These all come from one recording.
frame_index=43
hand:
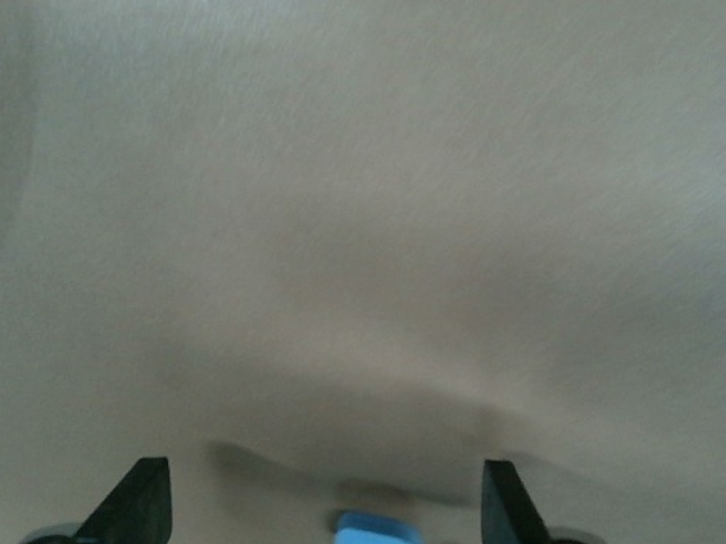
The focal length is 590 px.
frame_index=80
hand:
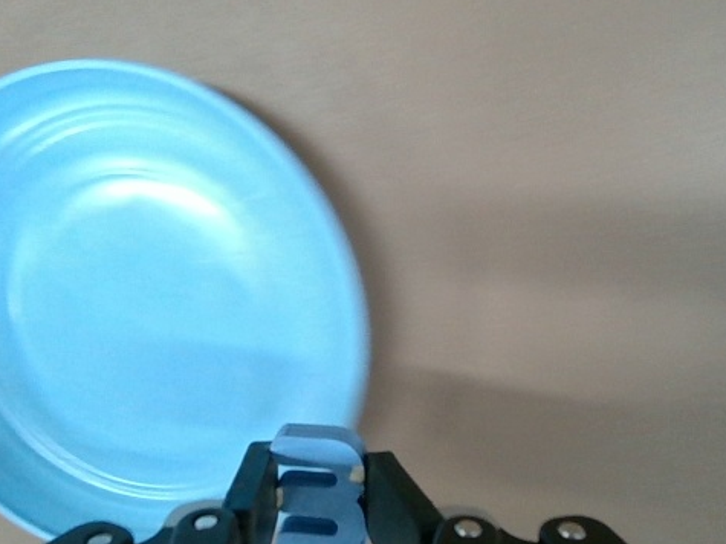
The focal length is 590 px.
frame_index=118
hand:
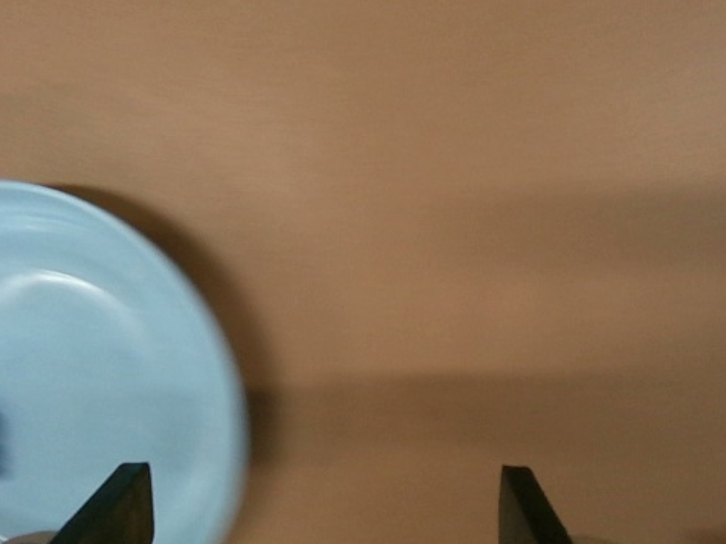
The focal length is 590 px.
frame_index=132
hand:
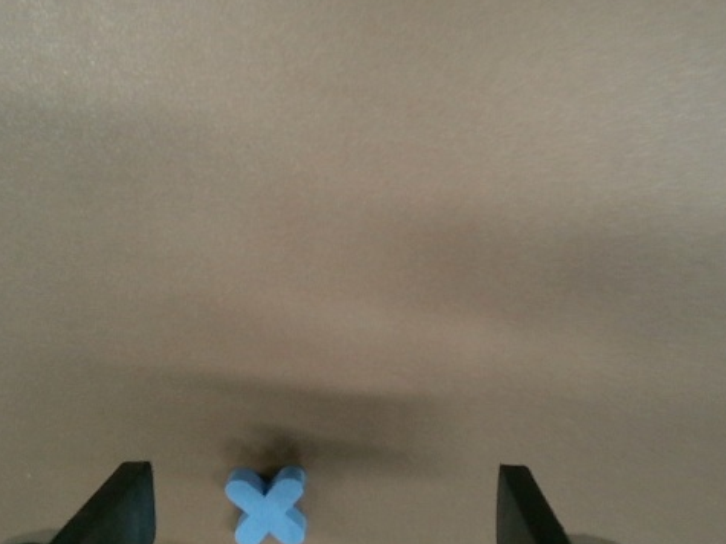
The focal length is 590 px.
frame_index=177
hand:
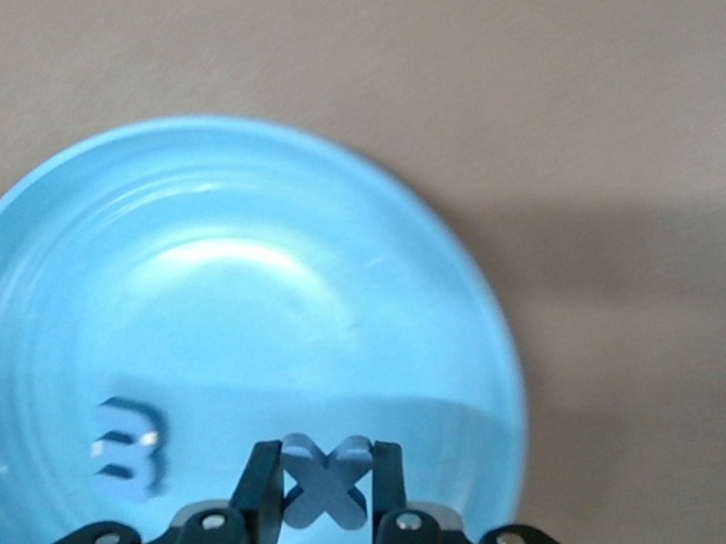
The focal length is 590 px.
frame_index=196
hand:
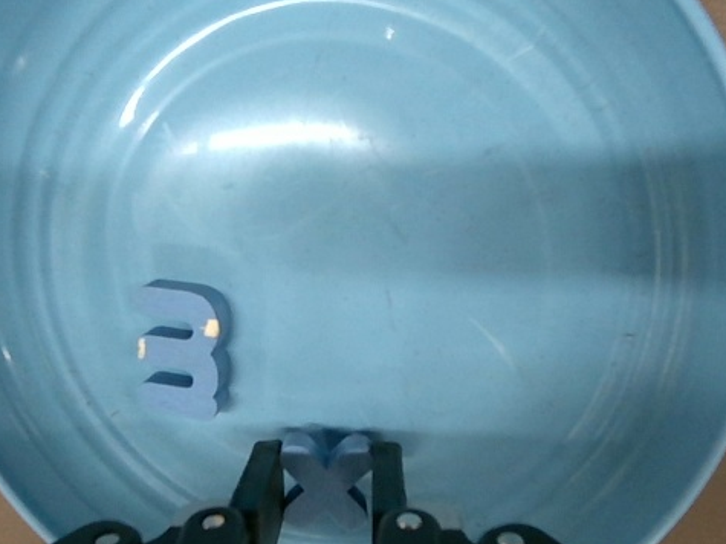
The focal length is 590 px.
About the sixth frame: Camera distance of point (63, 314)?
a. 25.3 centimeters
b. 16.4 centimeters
b
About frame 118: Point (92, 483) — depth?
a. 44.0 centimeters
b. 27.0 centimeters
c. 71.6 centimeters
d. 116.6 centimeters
b
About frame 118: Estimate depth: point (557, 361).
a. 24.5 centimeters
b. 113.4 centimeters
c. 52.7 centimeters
a
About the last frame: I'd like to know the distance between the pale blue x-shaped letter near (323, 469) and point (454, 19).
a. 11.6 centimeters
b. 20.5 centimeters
a
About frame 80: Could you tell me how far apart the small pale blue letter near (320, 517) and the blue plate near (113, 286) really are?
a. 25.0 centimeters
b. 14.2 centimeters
b
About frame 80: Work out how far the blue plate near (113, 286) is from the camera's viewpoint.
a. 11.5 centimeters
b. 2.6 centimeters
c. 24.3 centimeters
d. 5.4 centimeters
c
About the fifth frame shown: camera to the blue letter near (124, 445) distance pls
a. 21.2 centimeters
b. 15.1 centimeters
a
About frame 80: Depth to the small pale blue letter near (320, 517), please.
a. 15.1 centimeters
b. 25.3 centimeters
a
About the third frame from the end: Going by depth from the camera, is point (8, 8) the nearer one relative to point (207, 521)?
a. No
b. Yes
b
